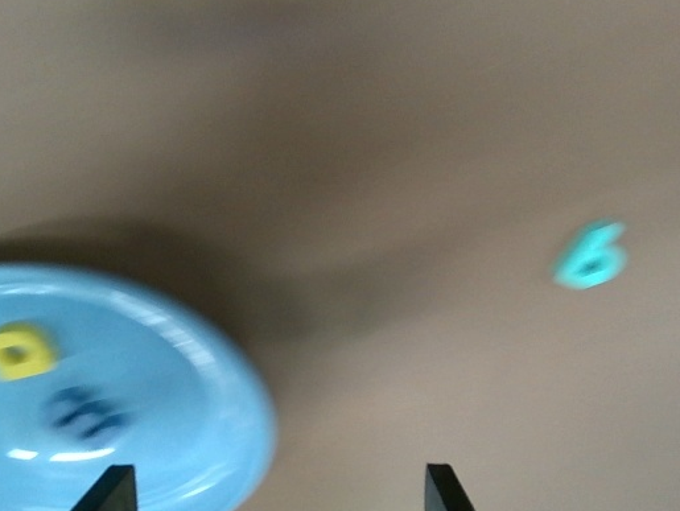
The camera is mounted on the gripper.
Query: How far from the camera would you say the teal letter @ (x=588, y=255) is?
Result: 244 mm.
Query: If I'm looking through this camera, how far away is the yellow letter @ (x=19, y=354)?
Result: 219 mm.
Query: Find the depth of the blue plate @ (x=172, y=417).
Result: 253 mm.
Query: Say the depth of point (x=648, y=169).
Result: 234 mm.
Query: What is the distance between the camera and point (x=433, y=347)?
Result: 268 mm.
